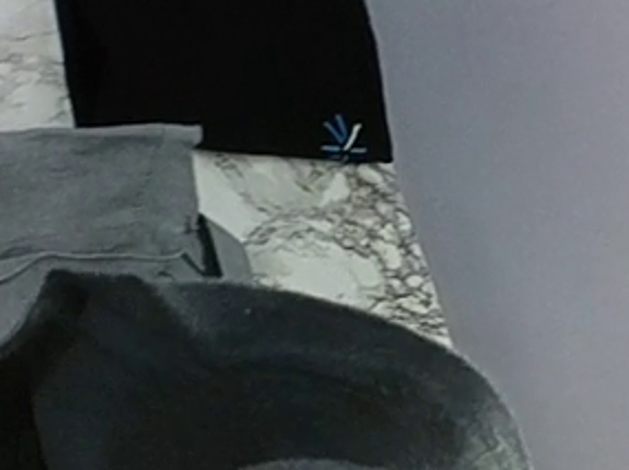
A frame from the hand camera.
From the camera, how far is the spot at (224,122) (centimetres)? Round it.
Its depth is about 45 cm.
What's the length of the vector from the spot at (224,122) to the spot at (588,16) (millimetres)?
Just about 336 mm.
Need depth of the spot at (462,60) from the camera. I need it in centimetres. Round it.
The spot at (462,60) sits about 65 cm away.
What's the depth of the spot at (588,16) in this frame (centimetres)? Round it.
58 cm, roughly.
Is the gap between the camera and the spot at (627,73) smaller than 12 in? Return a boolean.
false
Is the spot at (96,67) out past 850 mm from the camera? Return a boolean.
false
